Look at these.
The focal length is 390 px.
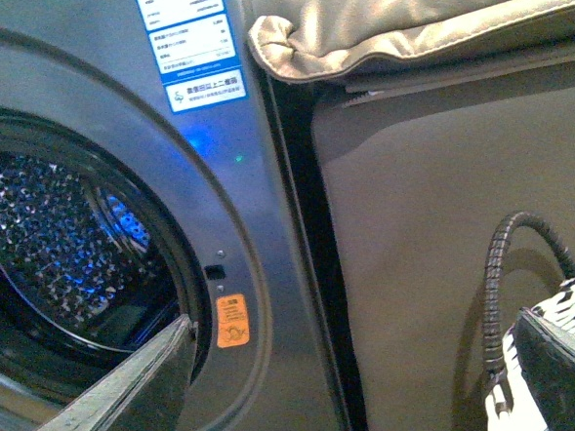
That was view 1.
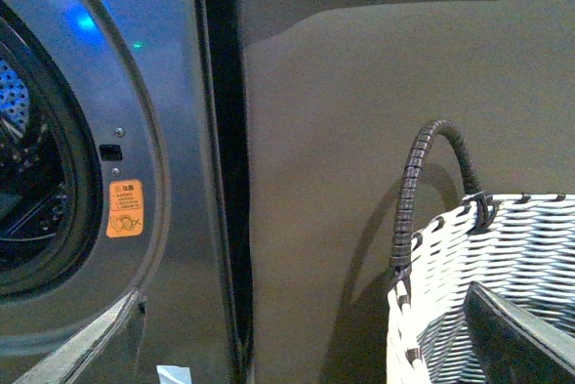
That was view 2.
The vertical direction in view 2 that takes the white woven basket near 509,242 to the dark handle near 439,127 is up.
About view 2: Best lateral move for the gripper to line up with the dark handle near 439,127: right.
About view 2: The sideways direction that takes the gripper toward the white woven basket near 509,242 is right.
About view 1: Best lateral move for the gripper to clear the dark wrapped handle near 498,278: left.
